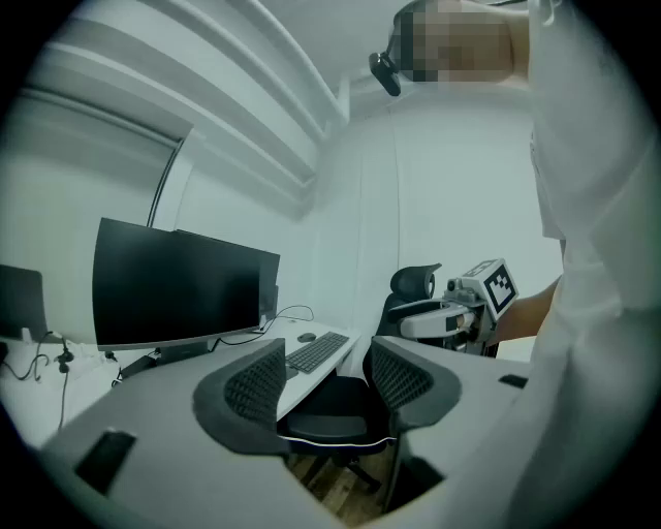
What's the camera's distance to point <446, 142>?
39.7 inches
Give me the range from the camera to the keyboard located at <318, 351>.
25.9 inches
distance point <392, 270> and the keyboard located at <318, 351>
29.8 inches
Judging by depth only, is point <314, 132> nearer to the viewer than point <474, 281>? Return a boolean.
false
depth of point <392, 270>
43.0 inches
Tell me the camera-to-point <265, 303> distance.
35.8 inches
